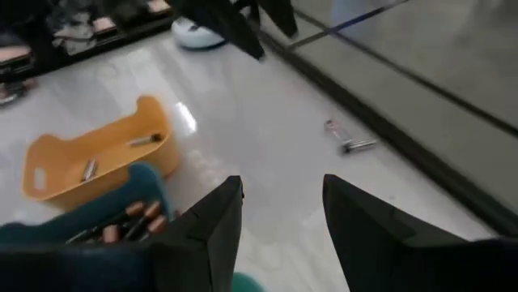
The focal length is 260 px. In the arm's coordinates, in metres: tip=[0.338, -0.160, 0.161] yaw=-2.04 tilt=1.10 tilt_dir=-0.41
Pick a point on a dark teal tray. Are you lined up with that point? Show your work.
Dark teal tray: pixel (142, 187)
Going straight down, the gripper lands: below the picture
Offset right in the picture ≈ -0.151 m
Offset up in the picture ≈ 0.096 m
Picture right, in the arm's axes = (cos(yaw), sin(yaw)) = (cos(-2.04), sin(-2.04)) = (-0.452, -0.892)
Picture up, in the arm's axes = (-sin(yaw), cos(yaw)) = (0.892, -0.452)
Move = offset right * picture right + offset up * picture up = -0.151 * (-0.452, -0.892) + 0.096 * (0.892, -0.452) = (0.154, 0.091) m
New position = tip + move = (0.338, -0.160) + (0.154, 0.091) = (0.492, -0.069) m
Length of the move = sqrt(0.154^2 + 0.091^2) = 0.179 m
Lined up (within 0.02 m)? 0.179 >= 0.02, so no
